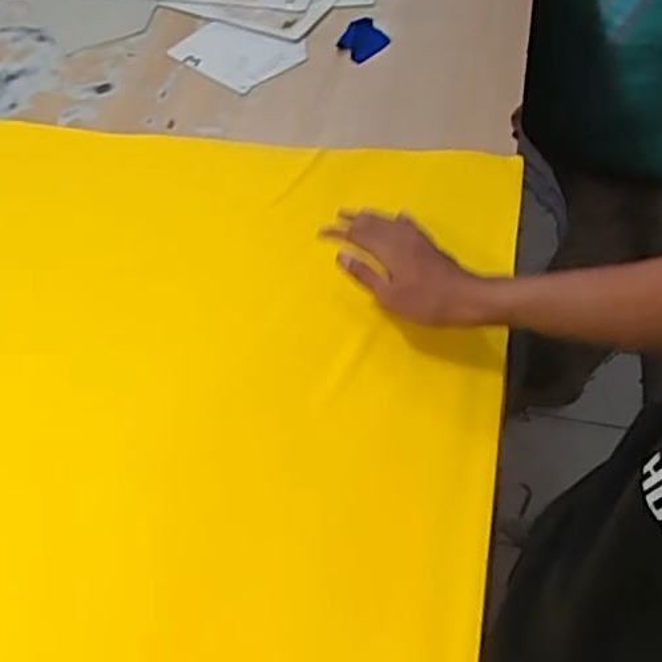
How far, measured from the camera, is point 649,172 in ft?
5.883

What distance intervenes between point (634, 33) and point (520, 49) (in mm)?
608

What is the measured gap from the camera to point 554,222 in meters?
1.592

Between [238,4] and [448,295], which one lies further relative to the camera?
[238,4]

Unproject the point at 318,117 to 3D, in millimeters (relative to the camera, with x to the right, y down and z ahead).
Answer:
(-19, -328, 1121)

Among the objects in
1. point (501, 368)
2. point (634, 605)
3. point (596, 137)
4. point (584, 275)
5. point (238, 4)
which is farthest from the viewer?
point (596, 137)

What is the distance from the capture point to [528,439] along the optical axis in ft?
5.115

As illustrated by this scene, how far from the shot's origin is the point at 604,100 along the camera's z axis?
5.416 ft

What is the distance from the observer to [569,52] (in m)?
1.648

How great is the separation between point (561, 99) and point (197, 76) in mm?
903

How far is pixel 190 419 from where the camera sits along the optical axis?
751mm

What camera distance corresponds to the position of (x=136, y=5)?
1.332m

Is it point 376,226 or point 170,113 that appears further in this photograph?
point 170,113

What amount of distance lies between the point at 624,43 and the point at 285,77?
91.0 cm

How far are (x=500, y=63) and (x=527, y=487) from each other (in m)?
0.826

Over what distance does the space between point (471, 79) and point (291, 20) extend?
12.31 inches

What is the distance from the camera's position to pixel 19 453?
0.790 metres

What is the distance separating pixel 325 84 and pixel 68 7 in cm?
55.4

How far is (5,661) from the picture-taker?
649 millimetres

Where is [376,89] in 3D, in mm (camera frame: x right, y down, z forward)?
(72, -380, 1143)

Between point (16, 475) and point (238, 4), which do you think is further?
point (238, 4)

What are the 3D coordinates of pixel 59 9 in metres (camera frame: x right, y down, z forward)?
(-0.495, -0.583, 1.304)

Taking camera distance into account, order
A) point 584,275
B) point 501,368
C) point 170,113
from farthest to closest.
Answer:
point 170,113 > point 501,368 > point 584,275
